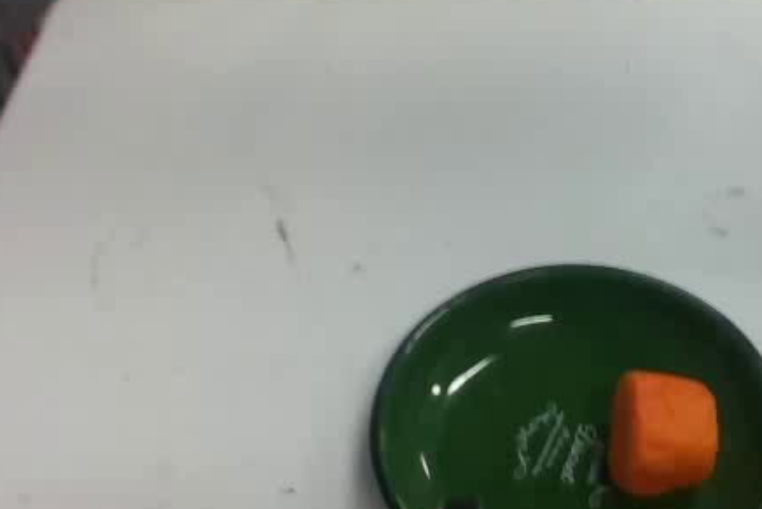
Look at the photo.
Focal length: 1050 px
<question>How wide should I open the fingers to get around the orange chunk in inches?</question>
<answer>approx. 2.3 in</answer>
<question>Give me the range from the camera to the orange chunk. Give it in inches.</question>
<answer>approx. 20.9 in</answer>
